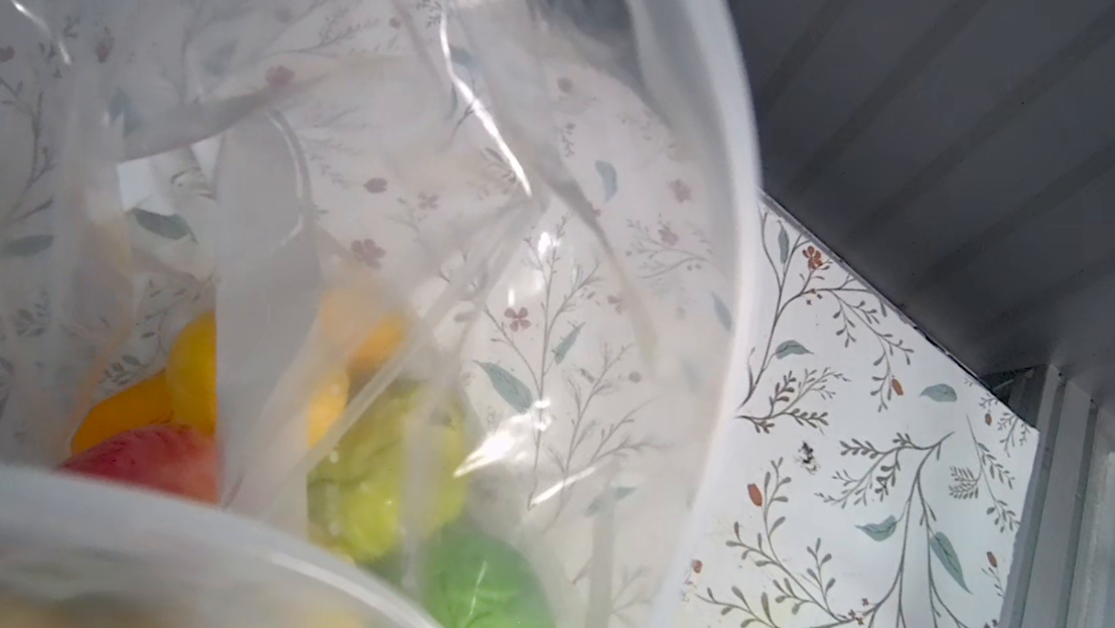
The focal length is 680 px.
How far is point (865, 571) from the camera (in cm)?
36.2
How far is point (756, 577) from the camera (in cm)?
33.9
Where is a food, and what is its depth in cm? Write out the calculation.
Location: (140, 405)
Edge pixels: (79, 427), (169, 395)
Size in the image = √((169 - 79)² + (427 - 395)²) = 96 px
Real size ≈ 3.5 cm
Distance from the camera = focal length · real size / size in the image = 680 · 3.5 / 96 = 24.8 cm
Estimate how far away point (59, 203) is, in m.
0.29
